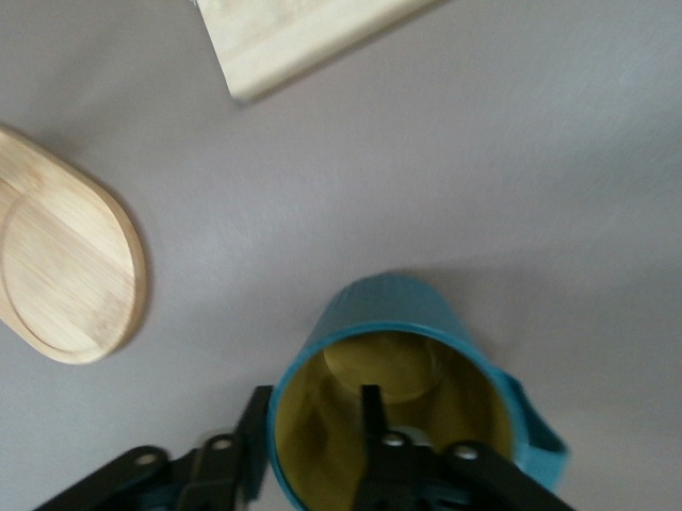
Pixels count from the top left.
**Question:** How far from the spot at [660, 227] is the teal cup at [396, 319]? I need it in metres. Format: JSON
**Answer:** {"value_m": 0.142}

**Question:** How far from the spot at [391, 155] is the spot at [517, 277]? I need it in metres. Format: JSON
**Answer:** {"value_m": 0.090}

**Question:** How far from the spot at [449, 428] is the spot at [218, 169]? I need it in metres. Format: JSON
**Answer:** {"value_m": 0.190}

